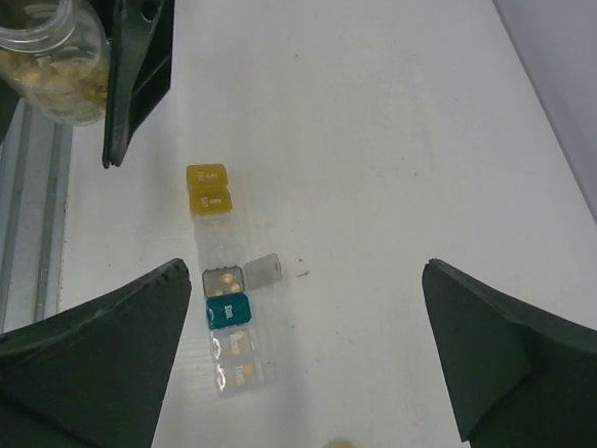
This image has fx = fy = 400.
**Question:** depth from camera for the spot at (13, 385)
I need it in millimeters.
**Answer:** I'd estimate 63 mm.

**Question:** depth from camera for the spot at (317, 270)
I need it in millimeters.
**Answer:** I'd estimate 437 mm.

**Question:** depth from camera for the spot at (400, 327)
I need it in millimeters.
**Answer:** I'd estimate 434 mm.

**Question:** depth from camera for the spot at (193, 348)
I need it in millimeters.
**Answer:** I'd estimate 374 mm.

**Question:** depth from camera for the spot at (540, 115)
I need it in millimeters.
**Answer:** I'd estimate 652 mm.

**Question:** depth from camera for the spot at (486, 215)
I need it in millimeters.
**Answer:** I'd estimate 530 mm.

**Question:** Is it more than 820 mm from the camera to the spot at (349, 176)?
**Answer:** no

